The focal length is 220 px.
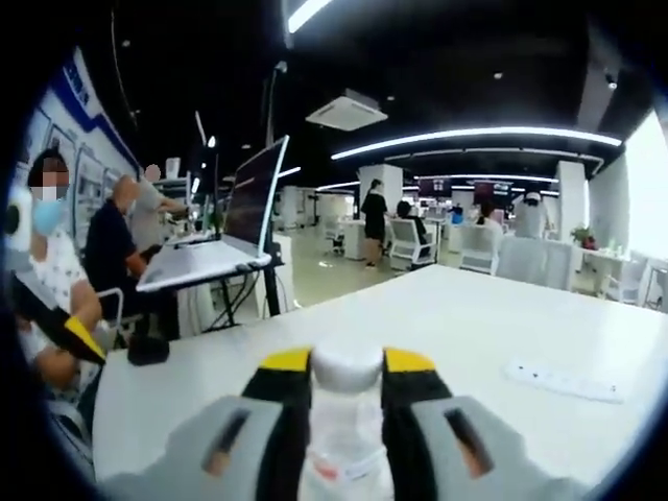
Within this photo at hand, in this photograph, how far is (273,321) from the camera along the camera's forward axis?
1.475ft

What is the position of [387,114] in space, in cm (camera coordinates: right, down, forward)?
(72.0, -228.0, 300.5)

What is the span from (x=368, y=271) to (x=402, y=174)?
3.77 meters

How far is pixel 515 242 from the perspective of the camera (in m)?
0.92

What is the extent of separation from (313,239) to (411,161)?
342.3 centimetres

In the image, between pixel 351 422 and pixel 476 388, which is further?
pixel 476 388

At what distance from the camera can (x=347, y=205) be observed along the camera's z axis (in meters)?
5.82

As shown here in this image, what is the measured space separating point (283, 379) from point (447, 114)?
381.2 centimetres

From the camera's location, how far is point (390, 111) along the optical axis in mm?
2893

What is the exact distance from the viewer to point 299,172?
533.7 centimetres

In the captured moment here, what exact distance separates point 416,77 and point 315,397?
2951 mm

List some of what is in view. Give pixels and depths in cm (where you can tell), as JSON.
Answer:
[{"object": "stand", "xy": [271, 289], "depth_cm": 58.0}, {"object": "white power strip", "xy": [563, 381]}]

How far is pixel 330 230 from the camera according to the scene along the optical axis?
4.91 m

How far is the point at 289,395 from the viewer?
63mm

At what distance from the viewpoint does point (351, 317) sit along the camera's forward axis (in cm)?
47.9

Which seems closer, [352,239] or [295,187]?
[352,239]

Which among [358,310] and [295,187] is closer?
[358,310]

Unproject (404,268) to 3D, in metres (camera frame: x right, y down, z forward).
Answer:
(0.898, 0.226, 3.146)
